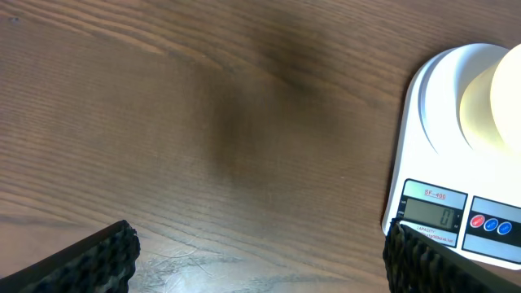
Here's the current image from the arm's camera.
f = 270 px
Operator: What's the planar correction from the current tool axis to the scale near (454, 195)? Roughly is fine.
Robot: It's 19 cm to the right and 9 cm down.
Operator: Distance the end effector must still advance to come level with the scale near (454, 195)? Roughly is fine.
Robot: About 14 cm, forward only.
